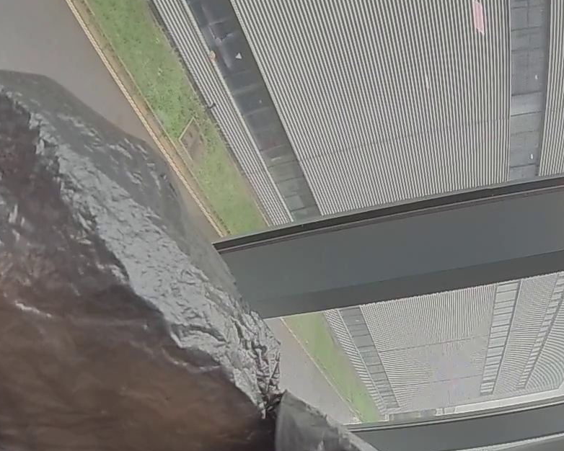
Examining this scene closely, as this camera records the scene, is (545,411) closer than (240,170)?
No

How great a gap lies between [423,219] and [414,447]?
156.4 cm

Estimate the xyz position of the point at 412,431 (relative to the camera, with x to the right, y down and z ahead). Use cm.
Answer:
(65.2, 104.5, 164.4)

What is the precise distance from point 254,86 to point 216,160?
15.5 cm

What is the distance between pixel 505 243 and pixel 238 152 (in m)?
0.484

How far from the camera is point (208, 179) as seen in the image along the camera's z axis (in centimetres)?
69.7

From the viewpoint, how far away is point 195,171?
688 millimetres

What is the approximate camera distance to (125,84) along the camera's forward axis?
23.11 inches

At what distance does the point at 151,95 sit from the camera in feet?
1.955

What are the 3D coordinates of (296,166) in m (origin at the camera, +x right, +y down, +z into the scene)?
(0.024, -0.105, 0.668)

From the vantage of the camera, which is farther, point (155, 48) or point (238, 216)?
point (238, 216)

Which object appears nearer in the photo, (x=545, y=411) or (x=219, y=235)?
(x=219, y=235)

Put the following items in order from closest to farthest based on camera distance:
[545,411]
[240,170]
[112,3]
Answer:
[112,3], [240,170], [545,411]

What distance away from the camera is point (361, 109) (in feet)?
1.944

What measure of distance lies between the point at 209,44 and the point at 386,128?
0.313 metres

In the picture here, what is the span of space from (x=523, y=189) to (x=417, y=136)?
0.233 m

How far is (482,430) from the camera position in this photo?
151.0cm

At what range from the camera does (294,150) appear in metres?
0.648

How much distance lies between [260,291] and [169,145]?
308mm

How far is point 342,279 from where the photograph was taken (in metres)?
0.622

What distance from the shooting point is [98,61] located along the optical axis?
22.26 inches

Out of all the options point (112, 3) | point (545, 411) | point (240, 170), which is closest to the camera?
point (112, 3)

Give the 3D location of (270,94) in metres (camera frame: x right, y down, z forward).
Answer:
(-0.020, -0.210, 0.590)
